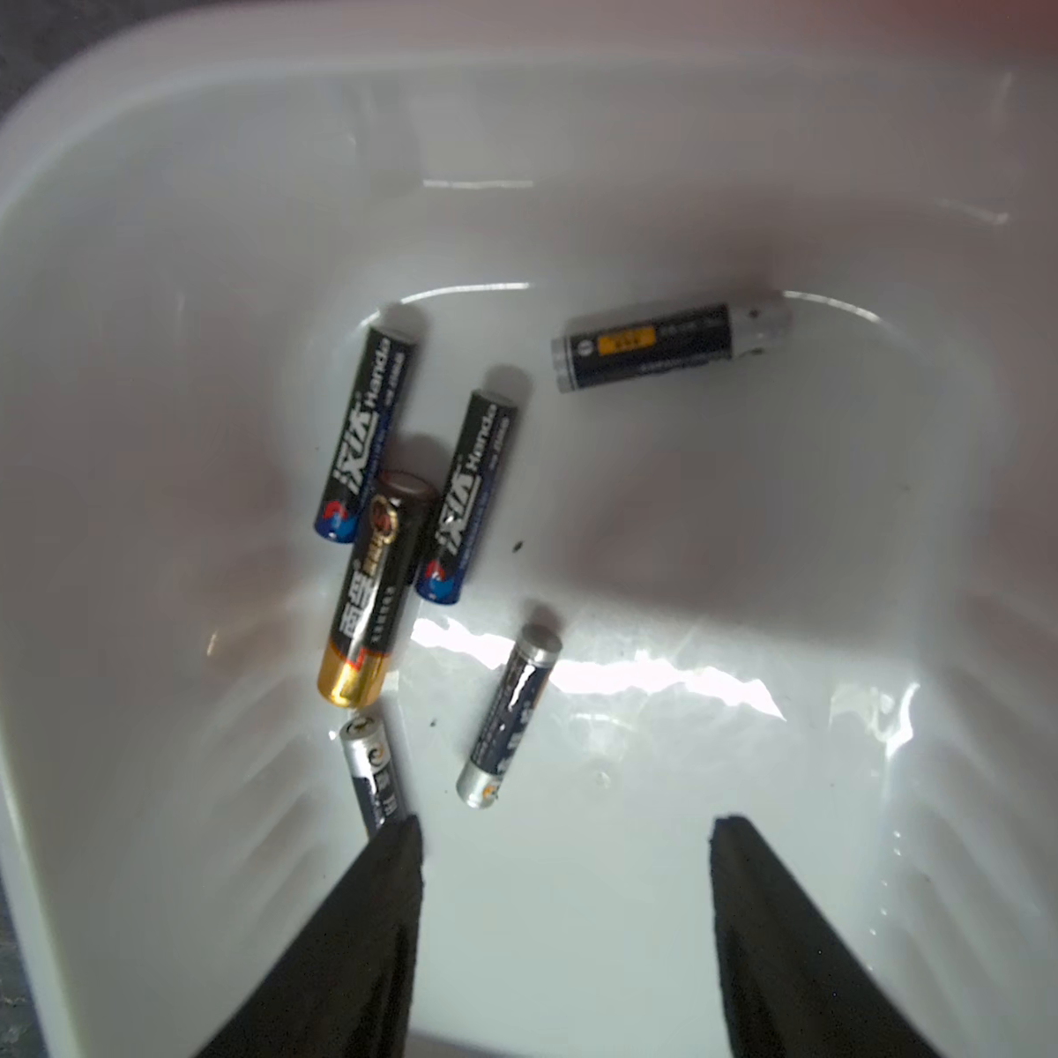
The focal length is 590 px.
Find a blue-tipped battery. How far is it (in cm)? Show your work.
Position in the image: (388, 354)
Edges: (333, 540), (394, 333)
Size in the image = sqrt((394 - 333)^2 + (540 - 333)^2) = 216 px
True size: about 4.2 cm
Depth = focal length * true size / size in the image = 590 * 4.2 / 216 = 11.5 cm
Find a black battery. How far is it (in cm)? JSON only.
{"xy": [535, 651], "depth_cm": 13.2}
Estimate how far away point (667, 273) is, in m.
0.11
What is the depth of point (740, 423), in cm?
11.7
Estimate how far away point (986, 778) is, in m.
0.11
